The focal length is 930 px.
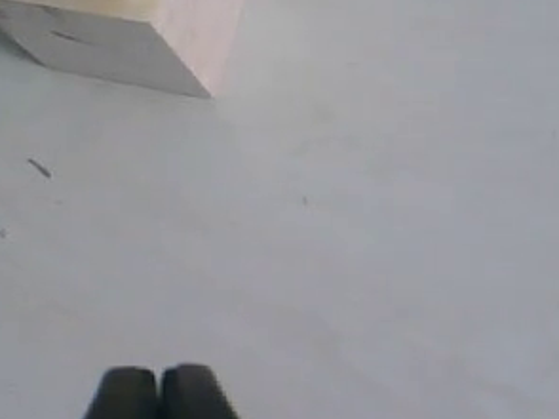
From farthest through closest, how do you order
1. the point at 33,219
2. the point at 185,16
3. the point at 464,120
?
the point at 33,219 > the point at 464,120 > the point at 185,16

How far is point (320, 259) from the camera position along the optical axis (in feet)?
1.166

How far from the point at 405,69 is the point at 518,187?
60mm

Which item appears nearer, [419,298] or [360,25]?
[419,298]

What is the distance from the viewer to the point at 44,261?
1.248 ft

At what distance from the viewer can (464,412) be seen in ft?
1.095

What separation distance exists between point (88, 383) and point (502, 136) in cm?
18.1

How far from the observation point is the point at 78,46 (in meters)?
0.356

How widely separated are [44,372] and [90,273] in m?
0.043

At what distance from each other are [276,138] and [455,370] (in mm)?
108

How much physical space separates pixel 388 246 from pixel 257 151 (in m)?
0.063

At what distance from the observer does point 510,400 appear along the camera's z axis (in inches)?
13.05

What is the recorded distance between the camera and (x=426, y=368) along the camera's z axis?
33.9cm

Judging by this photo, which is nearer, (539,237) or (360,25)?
(539,237)

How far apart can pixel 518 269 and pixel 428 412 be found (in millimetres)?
58

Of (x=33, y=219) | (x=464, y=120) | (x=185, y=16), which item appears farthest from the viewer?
(x=33, y=219)

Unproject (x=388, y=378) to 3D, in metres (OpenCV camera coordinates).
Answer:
(0.038, 0.059, 0.341)

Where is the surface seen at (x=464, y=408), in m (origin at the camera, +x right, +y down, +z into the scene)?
(0.062, 0.067, 0.334)

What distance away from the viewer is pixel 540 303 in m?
0.336

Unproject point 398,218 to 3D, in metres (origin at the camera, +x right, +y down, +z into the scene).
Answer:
(0.043, 0.003, 0.353)

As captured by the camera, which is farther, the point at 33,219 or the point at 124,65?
the point at 33,219

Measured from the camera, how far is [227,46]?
0.378m

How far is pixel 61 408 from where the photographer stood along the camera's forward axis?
0.365 meters
